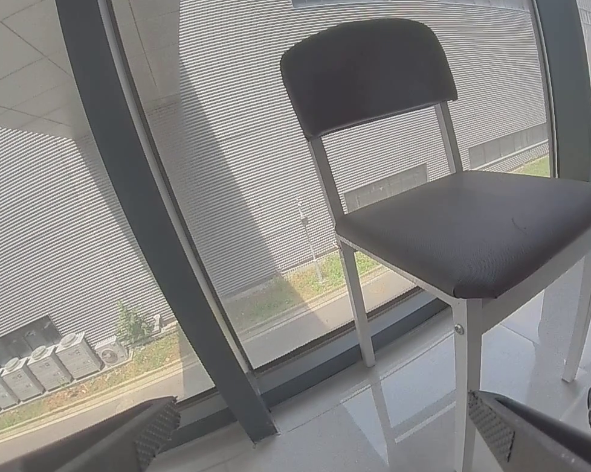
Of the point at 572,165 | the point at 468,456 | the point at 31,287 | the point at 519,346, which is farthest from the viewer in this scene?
the point at 572,165

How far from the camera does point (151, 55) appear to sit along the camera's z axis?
55.5 cm

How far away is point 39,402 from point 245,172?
0.764 m

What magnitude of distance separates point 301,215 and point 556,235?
54.5 cm

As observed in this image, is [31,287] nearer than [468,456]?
No

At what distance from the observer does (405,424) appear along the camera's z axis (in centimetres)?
58.8

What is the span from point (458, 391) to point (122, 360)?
69.3 centimetres

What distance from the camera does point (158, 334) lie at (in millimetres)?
669

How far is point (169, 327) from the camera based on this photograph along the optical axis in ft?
2.211

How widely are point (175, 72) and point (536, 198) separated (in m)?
0.698

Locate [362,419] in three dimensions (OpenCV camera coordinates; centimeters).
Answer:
(14.9, 41.8, 63.8)

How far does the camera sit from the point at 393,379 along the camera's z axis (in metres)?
0.714

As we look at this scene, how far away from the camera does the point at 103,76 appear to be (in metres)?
0.387

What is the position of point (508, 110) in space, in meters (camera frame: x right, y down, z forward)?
(0.765, -0.465, 0.945)

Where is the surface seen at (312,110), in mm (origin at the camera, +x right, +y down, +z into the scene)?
(29, -235, 562)

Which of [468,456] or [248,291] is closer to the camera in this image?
[468,456]

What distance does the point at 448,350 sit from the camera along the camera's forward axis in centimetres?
74.4

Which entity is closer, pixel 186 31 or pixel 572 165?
pixel 186 31

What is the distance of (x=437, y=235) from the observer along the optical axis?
0.395 metres

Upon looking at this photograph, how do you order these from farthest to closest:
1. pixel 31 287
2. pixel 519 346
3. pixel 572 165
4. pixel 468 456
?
pixel 572 165 > pixel 519 346 > pixel 31 287 > pixel 468 456

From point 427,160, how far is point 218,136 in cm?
52.3

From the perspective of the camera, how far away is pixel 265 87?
659 mm

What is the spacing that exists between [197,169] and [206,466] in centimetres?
67.8
